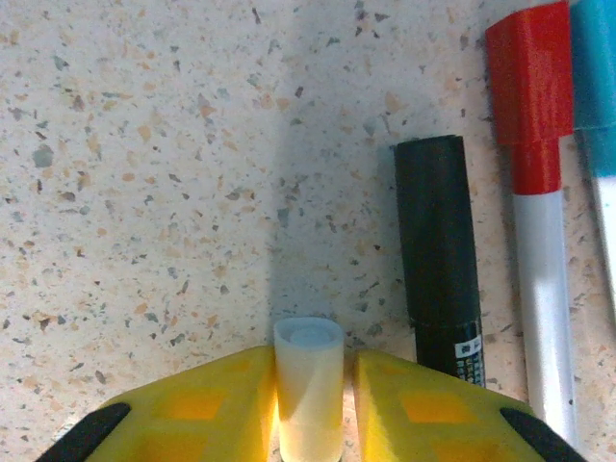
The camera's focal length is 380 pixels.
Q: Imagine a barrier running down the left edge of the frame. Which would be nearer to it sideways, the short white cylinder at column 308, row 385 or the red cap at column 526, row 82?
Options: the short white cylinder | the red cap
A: the short white cylinder
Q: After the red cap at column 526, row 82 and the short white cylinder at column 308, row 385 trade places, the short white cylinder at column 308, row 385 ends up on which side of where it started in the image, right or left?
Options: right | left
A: right
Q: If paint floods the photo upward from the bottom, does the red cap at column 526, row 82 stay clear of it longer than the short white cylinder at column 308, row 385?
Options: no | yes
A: yes
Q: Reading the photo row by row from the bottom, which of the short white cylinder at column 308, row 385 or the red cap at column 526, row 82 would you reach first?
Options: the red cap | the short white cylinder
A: the short white cylinder
